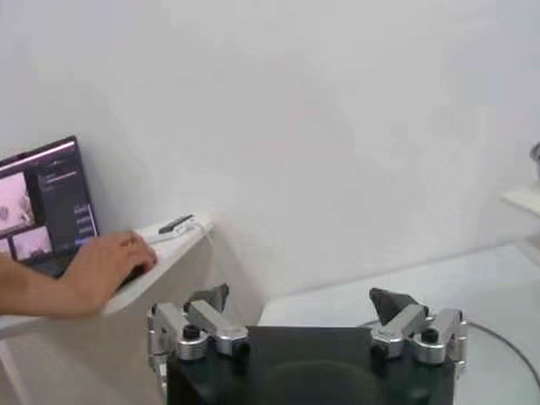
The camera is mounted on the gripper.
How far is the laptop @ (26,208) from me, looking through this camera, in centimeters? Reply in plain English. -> From the look of it, the laptop @ (26,208) is 82.3 centimeters from the camera.
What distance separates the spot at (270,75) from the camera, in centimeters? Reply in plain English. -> Measured from the camera, the spot at (270,75) is 67.1 centimeters away.
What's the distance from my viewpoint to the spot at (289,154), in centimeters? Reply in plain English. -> The spot at (289,154) is at a depth of 69.5 centimeters.
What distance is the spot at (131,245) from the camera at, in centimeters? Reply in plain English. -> The estimated depth of the spot at (131,245) from the camera is 48.5 centimeters.
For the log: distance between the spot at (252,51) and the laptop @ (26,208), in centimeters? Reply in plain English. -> The distance from the spot at (252,51) to the laptop @ (26,208) is 60.6 centimeters.
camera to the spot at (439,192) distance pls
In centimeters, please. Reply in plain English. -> Measured from the camera, the spot at (439,192) is 65.3 centimeters away.
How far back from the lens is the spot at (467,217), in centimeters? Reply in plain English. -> The range from the camera to the spot at (467,217) is 65.3 centimeters.
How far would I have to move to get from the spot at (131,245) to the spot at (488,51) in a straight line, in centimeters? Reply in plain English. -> distance from the spot at (131,245) to the spot at (488,51) is roughly 63.9 centimeters
